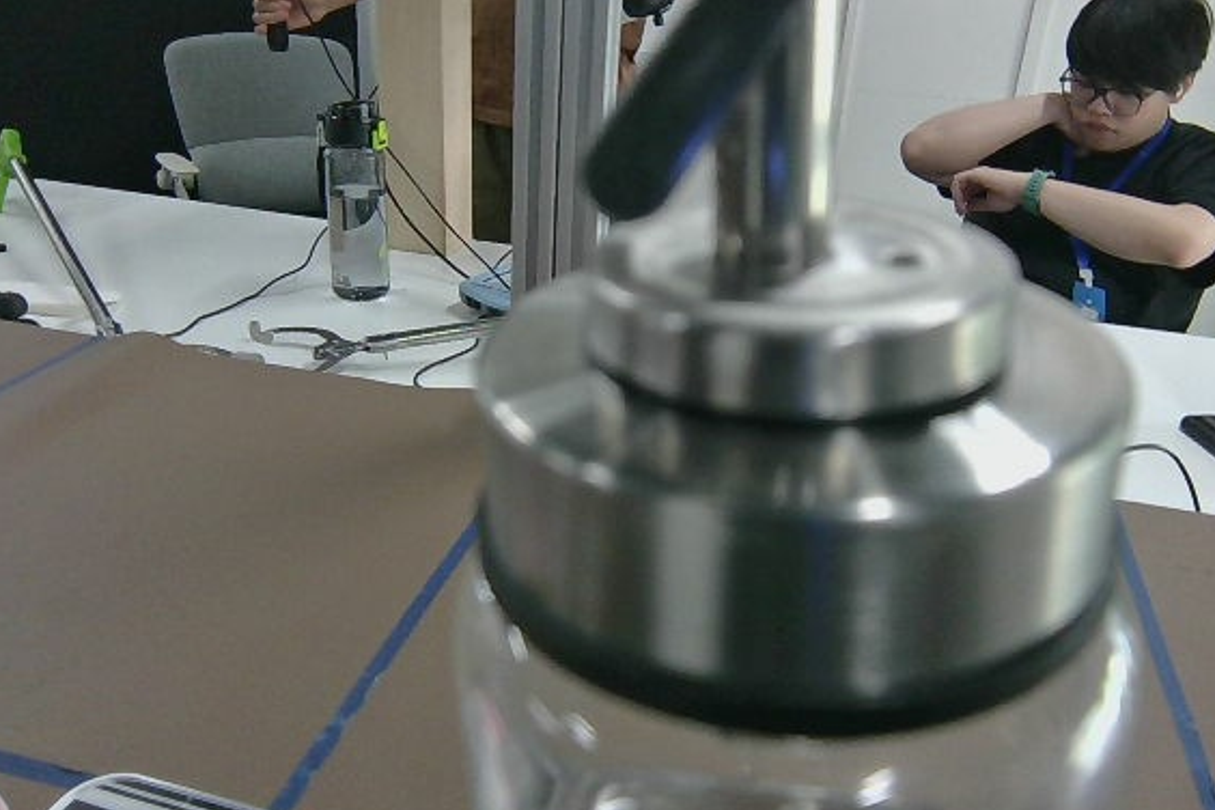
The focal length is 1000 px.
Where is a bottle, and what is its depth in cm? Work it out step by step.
Position in the image: (350, 128)
Edge pixels: (350, 102), (356, 298)
Apparent size = √((356 - 350)² + (298 - 102)²) = 196 px
True size ≈ 23.4 cm
Depth = focal length · true size / apparent size = 1000 · 23.4 / 196 = 119.4 cm
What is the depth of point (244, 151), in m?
2.372
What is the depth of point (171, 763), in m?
0.432
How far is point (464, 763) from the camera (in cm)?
44.3
